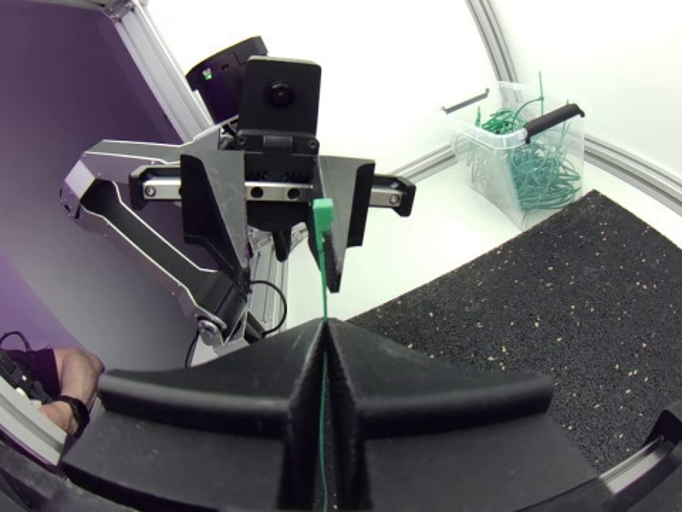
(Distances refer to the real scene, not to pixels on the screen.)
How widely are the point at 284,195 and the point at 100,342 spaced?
4.882 ft

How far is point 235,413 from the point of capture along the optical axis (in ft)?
0.12

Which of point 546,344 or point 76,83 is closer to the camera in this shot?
point 546,344

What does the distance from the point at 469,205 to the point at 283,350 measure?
587mm

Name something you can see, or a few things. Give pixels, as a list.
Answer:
- green cable tie [320,270]

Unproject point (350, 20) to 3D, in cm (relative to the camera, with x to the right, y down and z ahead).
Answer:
(2.6, -51.8, 57.8)

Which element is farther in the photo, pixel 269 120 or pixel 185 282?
pixel 185 282

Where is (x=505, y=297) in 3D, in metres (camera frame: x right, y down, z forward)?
(0.210, 0.055, 0.375)

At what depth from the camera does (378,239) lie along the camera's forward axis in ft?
2.09

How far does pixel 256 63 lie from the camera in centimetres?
15.2

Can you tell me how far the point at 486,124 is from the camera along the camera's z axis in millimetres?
527

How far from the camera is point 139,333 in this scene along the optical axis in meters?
1.41

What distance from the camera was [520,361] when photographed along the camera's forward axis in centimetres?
29.9

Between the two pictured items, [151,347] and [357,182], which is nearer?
[357,182]

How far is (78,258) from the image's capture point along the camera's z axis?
118.3cm

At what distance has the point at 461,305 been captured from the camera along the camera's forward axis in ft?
1.32

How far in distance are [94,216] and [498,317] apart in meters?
0.53

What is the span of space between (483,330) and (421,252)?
0.702 ft
